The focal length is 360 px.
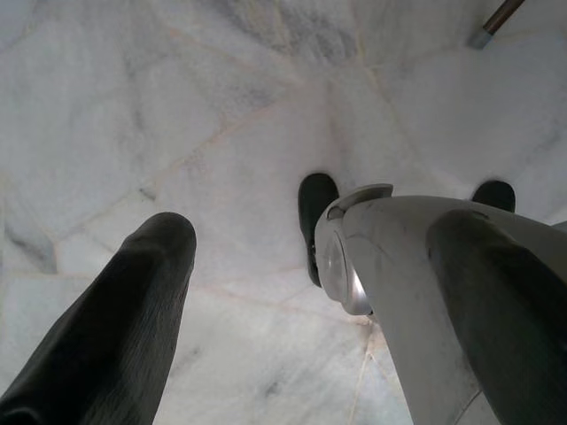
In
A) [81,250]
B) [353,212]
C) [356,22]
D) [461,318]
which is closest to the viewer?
[461,318]

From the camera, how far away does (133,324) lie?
0.060m

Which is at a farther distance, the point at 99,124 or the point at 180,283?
the point at 99,124

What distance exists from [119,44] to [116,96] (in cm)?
8.0

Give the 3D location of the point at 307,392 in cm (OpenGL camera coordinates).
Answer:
(3.8, -32.2, -63.3)

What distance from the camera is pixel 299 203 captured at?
1.938ft

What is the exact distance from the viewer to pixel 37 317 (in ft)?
2.063

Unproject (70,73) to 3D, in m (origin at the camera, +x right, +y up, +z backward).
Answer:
(-0.348, 0.222, -0.572)

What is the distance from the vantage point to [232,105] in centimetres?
57.2

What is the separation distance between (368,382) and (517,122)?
0.503 m

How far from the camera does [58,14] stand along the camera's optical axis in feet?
1.836

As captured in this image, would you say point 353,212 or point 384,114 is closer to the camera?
point 353,212

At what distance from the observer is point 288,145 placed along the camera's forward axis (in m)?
0.579

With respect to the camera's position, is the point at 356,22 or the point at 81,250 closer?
the point at 356,22

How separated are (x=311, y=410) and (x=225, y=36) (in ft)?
2.138

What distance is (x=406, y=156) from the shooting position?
1.898ft

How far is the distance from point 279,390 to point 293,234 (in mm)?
284

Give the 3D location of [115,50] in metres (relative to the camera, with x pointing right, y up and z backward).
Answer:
(-0.272, 0.256, -0.565)

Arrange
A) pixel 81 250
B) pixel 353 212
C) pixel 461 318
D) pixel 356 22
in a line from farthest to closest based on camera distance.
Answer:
pixel 81 250, pixel 356 22, pixel 353 212, pixel 461 318

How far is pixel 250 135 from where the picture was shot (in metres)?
0.578

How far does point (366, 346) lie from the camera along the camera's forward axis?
619 mm

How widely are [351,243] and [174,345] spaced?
7.18 inches

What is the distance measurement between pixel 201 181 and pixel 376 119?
0.302 meters
